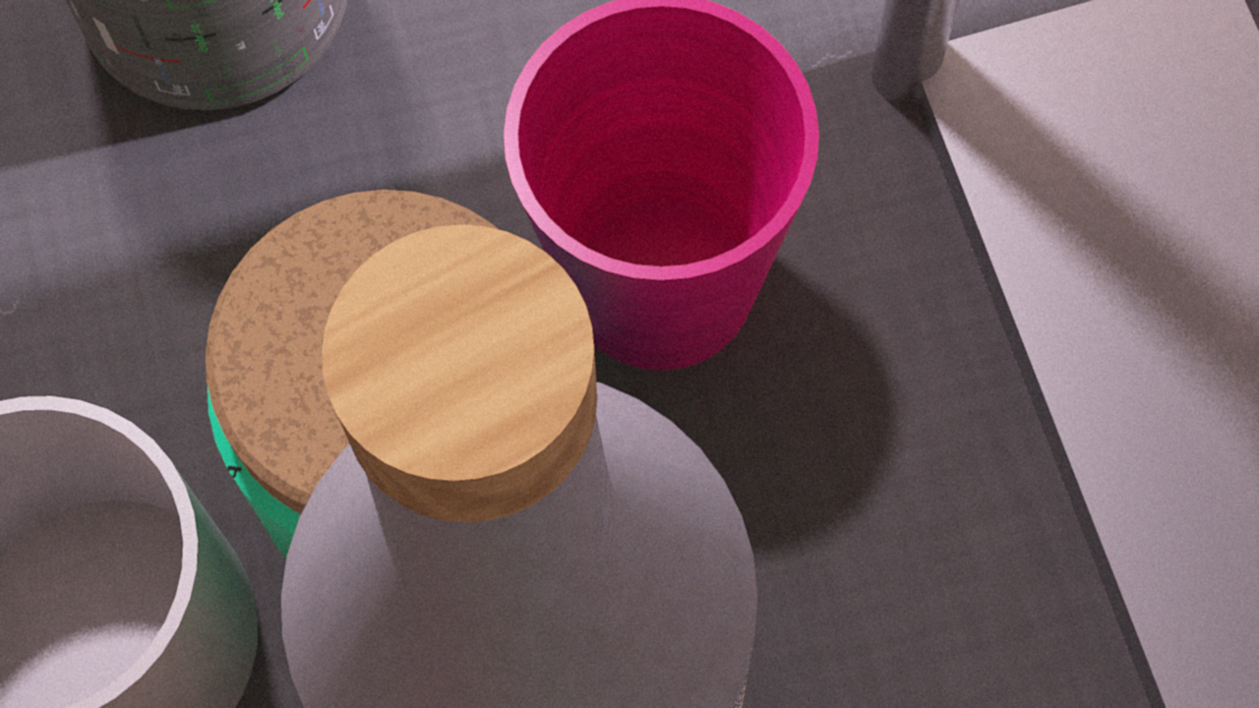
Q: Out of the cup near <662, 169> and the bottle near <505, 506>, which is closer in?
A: bottle
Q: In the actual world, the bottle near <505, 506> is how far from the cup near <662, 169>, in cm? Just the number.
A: 31.6
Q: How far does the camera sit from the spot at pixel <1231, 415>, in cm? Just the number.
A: 54.1
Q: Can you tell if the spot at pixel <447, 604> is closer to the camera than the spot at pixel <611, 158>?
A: yes
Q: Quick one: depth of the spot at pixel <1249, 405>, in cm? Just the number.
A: 54.2
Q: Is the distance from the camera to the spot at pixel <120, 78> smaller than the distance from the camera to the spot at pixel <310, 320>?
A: no
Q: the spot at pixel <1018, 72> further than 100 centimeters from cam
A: no
